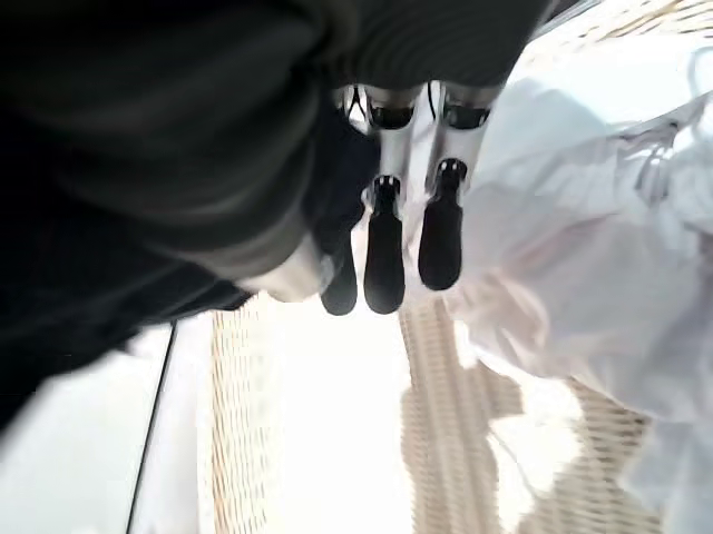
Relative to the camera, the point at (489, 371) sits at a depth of twenty-five centimetres.
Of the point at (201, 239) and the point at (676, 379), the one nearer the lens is the point at (201, 239).
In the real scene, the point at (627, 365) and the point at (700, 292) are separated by five centimetres, point to point.
